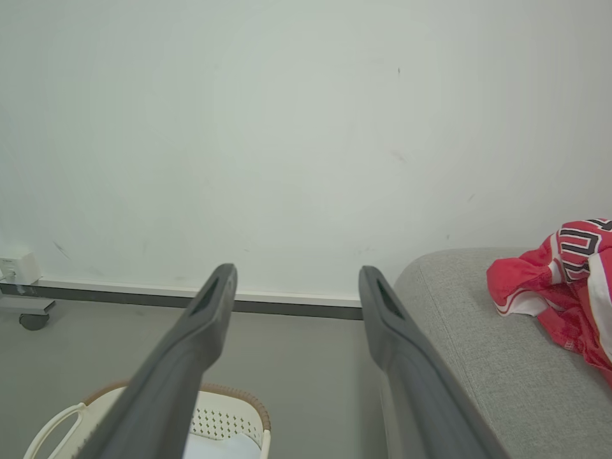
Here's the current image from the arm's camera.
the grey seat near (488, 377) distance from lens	267 mm
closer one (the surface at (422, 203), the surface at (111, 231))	the surface at (422, 203)
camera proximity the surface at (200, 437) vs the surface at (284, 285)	the surface at (200, 437)
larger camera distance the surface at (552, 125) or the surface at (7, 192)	the surface at (7, 192)
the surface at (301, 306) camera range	821 mm
